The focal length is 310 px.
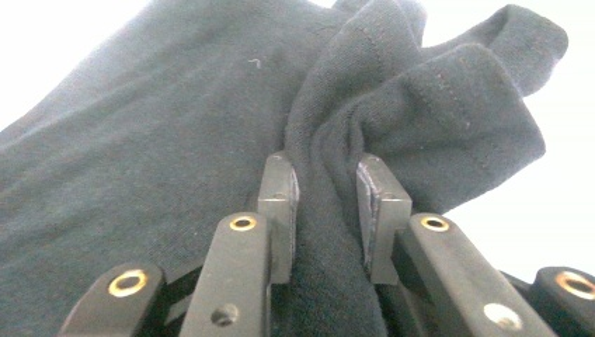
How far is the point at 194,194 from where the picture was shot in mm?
100

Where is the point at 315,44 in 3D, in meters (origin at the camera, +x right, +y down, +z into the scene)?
(0.008, -0.058, 0.142)

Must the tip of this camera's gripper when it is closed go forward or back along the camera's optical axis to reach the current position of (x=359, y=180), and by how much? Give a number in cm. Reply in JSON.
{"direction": "back", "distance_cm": 2.2}

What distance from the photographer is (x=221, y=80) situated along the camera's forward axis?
128mm

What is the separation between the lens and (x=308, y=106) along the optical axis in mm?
110

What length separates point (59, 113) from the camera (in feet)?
0.402

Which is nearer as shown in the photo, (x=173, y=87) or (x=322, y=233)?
(x=322, y=233)

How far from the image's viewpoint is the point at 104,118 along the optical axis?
0.118m

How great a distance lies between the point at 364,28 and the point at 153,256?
104mm

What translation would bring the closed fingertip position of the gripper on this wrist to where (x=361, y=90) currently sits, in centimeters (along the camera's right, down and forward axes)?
(1.5, -3.5, 0.1)

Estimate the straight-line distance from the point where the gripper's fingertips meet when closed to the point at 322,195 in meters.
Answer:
0.018

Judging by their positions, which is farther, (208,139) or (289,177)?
(208,139)

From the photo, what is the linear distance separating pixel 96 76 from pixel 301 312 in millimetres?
130

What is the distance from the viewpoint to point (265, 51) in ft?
0.458

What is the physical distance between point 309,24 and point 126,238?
0.125m

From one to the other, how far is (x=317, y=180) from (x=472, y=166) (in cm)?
5.0

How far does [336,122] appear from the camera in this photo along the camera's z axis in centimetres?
10.6

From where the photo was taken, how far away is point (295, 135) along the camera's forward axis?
0.346 ft

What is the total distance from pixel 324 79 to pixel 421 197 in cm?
5.3

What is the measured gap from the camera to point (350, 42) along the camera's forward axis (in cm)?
11.0

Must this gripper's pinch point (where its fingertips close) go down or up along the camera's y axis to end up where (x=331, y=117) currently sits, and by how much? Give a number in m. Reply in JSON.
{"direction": "up", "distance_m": 0.025}

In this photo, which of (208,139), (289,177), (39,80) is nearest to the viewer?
(289,177)

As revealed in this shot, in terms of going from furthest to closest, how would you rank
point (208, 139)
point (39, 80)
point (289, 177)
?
1. point (39, 80)
2. point (208, 139)
3. point (289, 177)

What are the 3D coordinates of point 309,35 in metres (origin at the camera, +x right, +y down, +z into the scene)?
(0.006, -0.064, 0.147)

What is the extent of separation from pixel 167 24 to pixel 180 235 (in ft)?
0.375

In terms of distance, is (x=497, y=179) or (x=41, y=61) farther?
(x=41, y=61)

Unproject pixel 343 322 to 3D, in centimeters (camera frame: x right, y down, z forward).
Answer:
(1.2, 4.0, 8.0)
